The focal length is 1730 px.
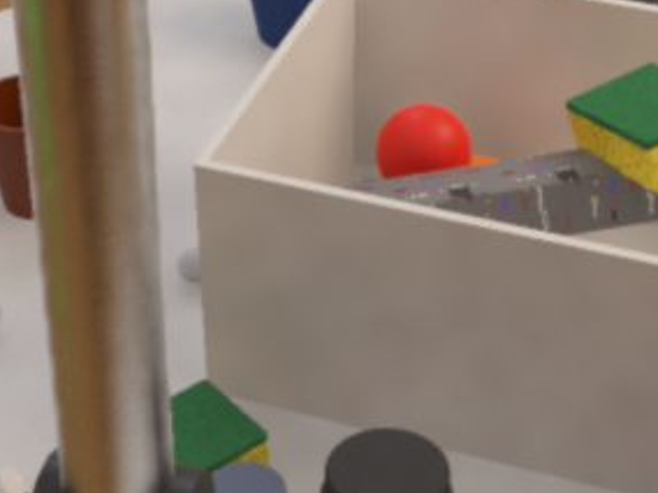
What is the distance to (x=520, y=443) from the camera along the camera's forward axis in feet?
3.26

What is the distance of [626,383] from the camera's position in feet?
3.08

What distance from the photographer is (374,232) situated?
3.079 ft

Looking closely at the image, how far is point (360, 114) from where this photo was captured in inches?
47.87

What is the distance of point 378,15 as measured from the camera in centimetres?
116.1

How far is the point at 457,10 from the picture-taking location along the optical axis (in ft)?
3.73

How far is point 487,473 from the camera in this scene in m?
1.00
